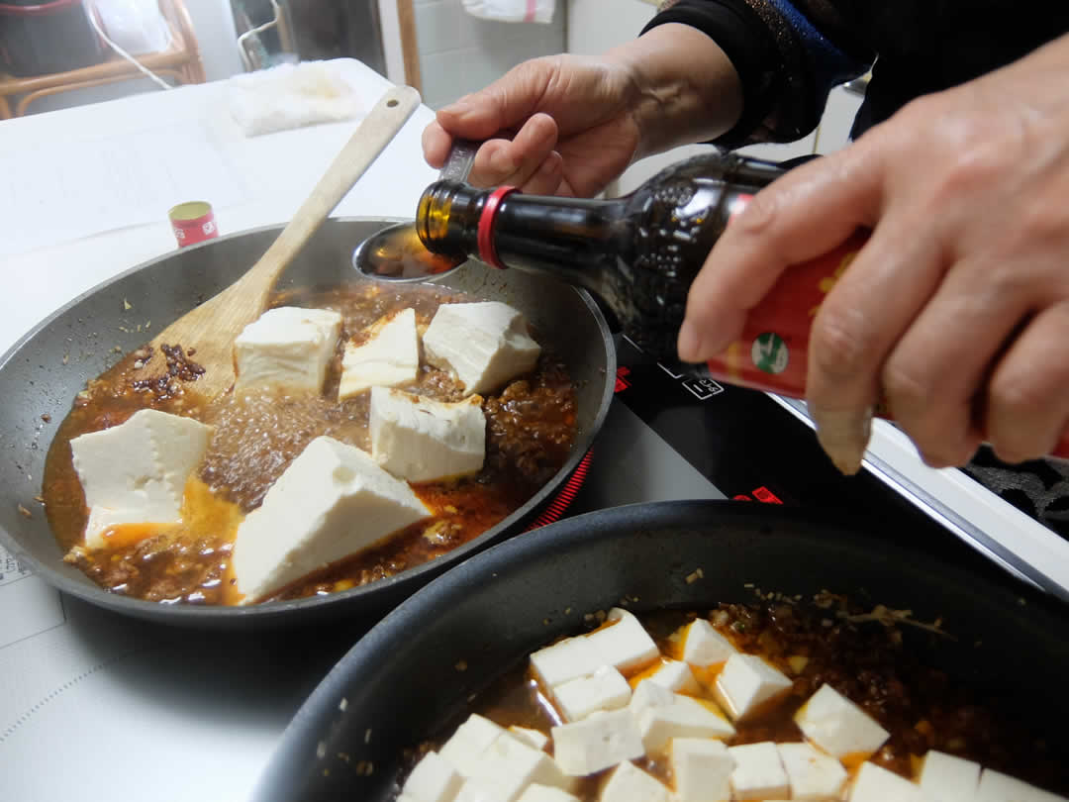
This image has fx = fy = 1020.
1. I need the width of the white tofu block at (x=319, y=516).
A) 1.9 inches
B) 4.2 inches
A
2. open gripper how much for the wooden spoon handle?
0.7 inches
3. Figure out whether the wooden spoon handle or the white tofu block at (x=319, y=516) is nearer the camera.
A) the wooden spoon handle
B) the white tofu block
B
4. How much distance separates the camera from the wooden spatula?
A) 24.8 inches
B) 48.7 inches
A
